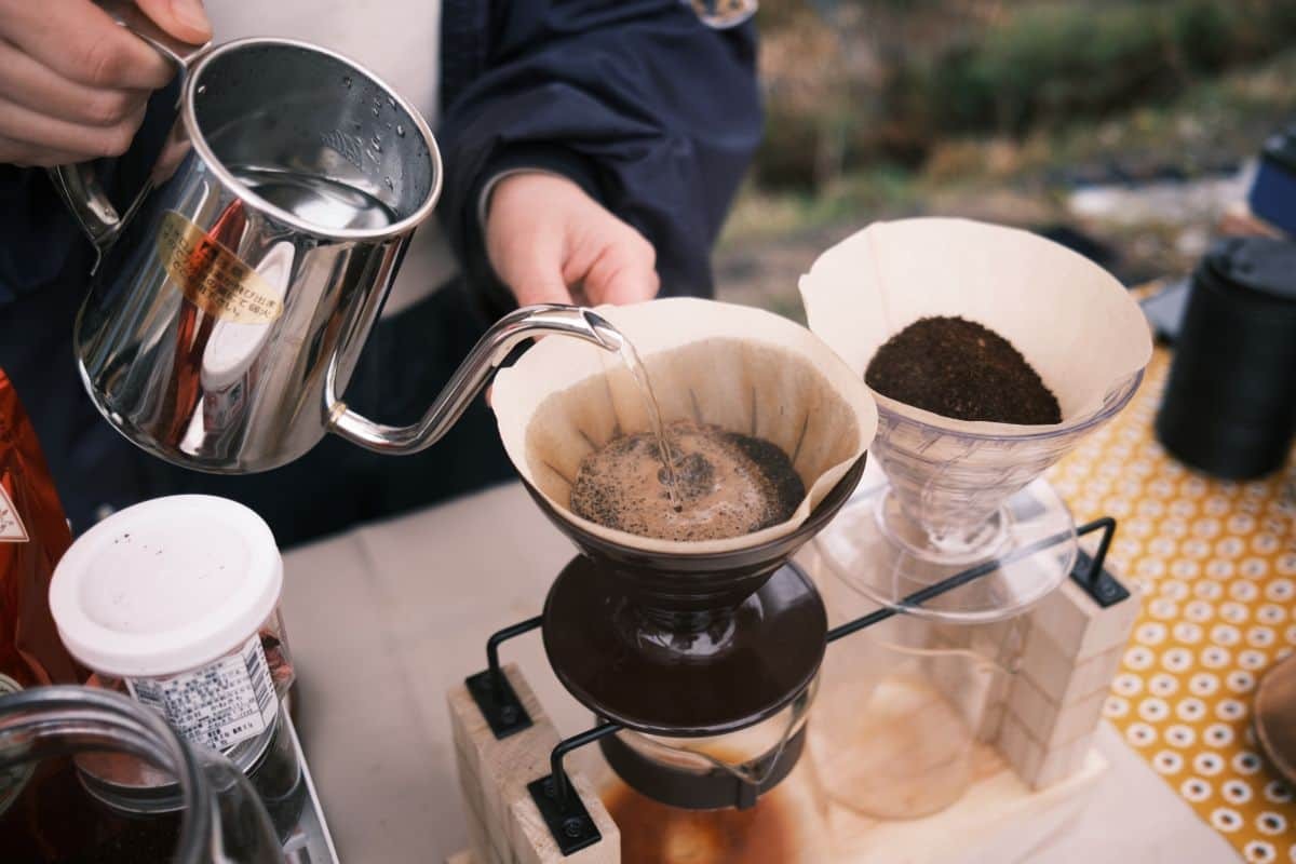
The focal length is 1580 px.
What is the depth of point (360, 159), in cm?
55.5
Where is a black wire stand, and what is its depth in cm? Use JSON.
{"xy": [558, 785], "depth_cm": 51.5}
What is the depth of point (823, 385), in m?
0.532
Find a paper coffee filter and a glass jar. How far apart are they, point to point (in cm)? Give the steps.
Paper coffee filter: pixel (686, 387), depth ≈ 55.8 cm
Glass jar: pixel (184, 643), depth ≈ 45.1 cm
Offset in the image plane ≈ 16.4 cm
Depth offset = 55.8 - 45.1 = 10.7 cm
Total distance = sqrt(offset in the image plane^2 + depth offset^2) = sqrt(16.4^2 + 10.7^2) = 19.6 cm
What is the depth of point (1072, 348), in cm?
58.8
